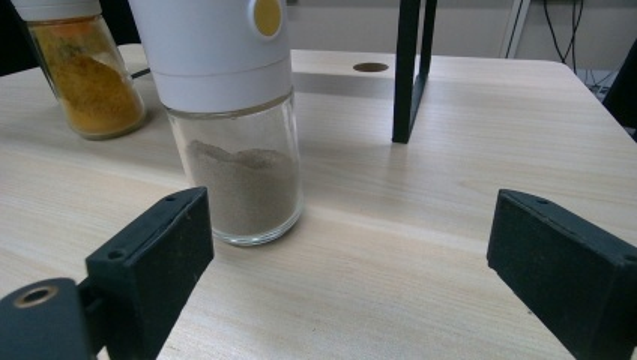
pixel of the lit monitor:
Lit monitor not found
